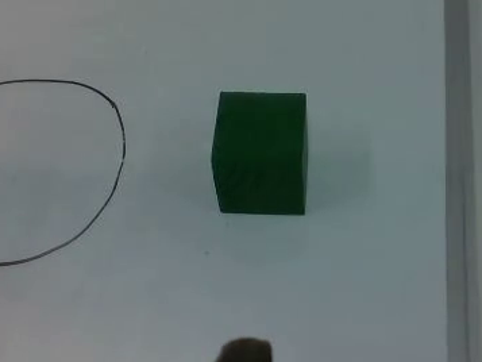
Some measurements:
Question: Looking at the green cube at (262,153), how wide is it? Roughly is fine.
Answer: Roughly 5 centimetres.

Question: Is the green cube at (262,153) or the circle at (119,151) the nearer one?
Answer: The green cube, I think.

